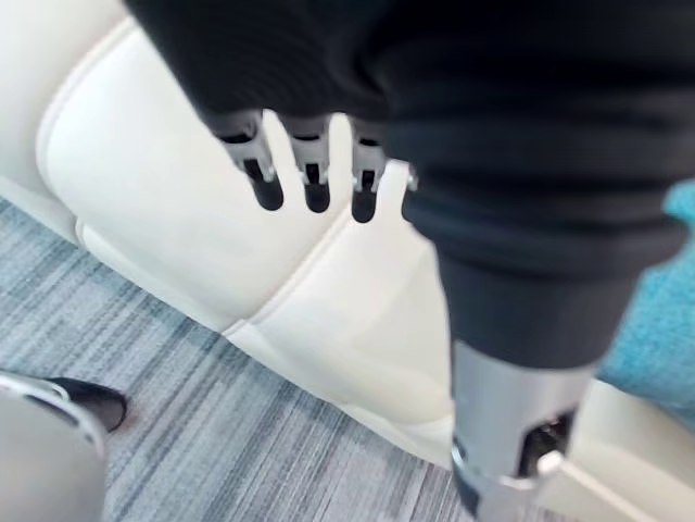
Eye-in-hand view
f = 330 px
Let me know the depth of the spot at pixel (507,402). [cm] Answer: around 6.6 centimetres
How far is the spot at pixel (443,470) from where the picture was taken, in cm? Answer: around 69.1 centimetres
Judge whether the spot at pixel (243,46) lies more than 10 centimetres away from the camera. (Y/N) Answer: N
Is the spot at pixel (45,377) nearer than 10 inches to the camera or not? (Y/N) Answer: N
